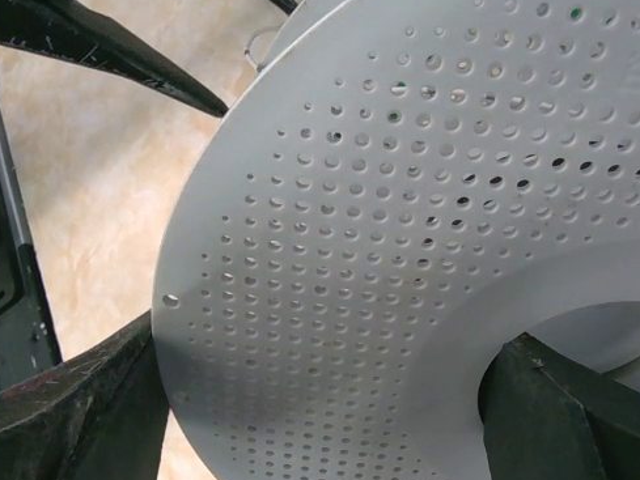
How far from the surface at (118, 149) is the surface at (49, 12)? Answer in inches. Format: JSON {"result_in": 12.5}
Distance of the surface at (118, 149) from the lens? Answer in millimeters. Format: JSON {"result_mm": 486}
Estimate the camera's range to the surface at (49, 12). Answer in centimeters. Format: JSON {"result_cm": 18.1}
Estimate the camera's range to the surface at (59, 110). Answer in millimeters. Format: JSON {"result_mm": 533}
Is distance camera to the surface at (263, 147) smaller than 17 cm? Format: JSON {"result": true}
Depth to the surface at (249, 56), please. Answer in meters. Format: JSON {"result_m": 0.441}
